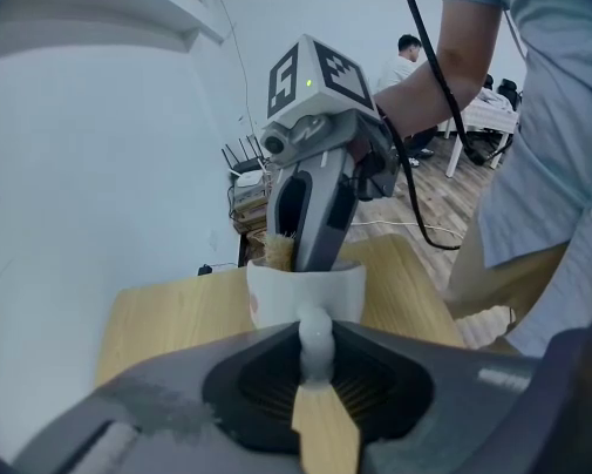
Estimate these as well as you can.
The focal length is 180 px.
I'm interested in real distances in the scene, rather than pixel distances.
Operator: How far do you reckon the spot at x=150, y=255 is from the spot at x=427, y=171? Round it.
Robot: 198 centimeters.
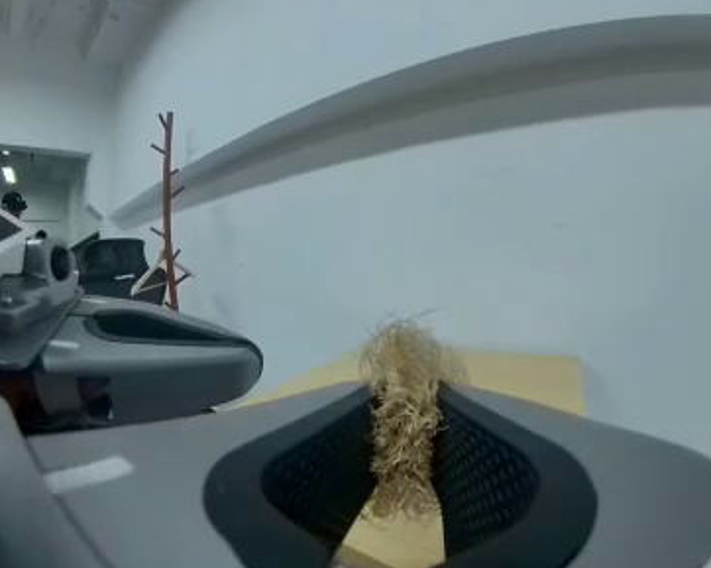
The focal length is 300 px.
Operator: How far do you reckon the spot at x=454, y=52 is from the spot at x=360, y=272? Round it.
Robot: 68 centimeters.
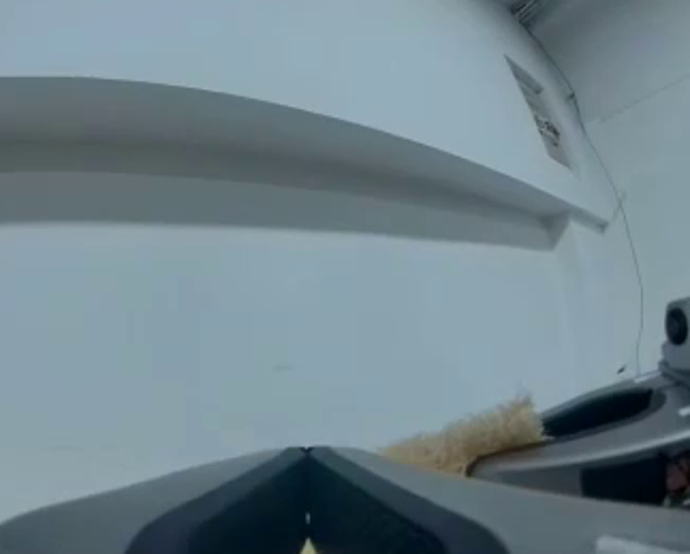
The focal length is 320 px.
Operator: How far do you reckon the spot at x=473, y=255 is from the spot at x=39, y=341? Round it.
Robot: 104 centimeters.
